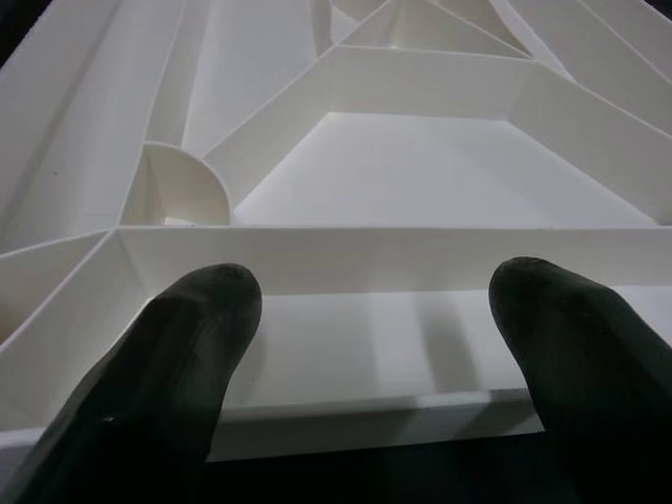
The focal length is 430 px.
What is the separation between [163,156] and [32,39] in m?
0.081

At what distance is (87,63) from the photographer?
7.25 inches

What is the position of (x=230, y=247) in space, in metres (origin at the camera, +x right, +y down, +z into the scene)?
(-0.031, -0.001, 0.123)

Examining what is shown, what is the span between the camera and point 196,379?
67mm

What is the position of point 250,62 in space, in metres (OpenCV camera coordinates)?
(-0.048, -0.101, 0.227)

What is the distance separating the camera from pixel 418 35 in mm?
243

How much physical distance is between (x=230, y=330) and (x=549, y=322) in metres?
0.059

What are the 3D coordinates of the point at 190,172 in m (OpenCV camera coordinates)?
(-0.048, -0.025, 0.138)

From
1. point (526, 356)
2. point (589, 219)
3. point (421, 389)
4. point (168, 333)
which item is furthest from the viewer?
point (589, 219)

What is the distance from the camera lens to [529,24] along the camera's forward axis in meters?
0.295

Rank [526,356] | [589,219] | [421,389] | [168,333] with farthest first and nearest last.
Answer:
[589,219] → [421,389] → [526,356] → [168,333]

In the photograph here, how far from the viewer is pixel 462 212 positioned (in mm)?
178

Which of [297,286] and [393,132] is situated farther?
[393,132]

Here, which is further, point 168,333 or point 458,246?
point 458,246

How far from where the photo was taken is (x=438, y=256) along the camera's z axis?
0.449 feet

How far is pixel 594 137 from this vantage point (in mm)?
198

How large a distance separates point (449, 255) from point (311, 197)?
2.45 inches

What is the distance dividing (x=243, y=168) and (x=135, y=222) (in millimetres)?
47

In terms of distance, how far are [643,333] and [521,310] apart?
1.01 inches

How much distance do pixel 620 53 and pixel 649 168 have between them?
0.301 ft

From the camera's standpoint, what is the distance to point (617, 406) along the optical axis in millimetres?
61

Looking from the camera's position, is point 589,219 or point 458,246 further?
point 589,219

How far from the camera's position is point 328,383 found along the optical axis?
0.400 ft
